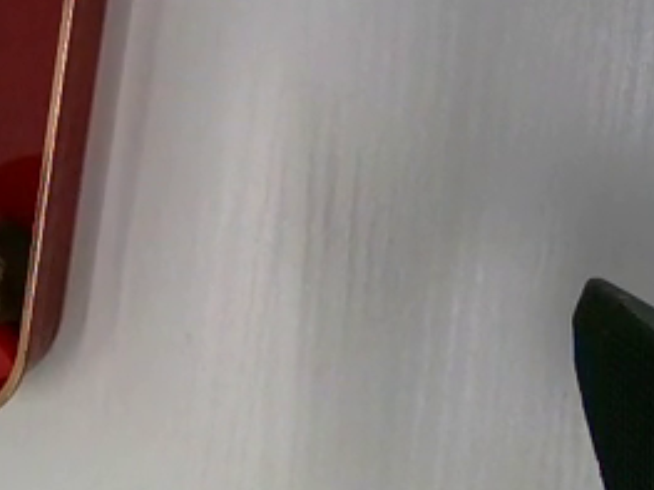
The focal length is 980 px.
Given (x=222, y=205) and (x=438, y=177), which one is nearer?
(x=438, y=177)

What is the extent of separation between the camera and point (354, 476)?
0.738 feet

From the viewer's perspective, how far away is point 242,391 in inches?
9.25

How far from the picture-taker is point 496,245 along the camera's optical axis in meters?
0.20

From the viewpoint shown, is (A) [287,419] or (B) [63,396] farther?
(B) [63,396]

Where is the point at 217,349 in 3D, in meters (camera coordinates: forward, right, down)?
(0.236, -0.026, 0.025)

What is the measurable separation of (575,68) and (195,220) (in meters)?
0.10

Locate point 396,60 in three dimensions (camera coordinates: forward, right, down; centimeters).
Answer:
(20.5, 1.5, -3.9)

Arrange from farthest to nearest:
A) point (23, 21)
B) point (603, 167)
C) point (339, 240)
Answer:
1. point (23, 21)
2. point (339, 240)
3. point (603, 167)

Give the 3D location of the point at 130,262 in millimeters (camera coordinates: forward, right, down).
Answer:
(244, -49, 4)

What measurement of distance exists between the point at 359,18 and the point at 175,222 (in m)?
0.07

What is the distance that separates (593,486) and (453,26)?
0.319ft

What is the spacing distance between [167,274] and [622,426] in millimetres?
134

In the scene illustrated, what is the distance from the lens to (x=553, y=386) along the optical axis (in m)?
0.20

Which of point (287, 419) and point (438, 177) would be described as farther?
point (287, 419)

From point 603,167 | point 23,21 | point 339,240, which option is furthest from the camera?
point 23,21

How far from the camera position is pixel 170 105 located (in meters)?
0.23

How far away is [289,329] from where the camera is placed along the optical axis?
0.742ft

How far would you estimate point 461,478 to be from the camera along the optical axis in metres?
0.21

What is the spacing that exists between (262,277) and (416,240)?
0.04 meters

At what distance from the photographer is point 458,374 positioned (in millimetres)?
210

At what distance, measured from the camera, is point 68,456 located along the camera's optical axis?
0.862 feet
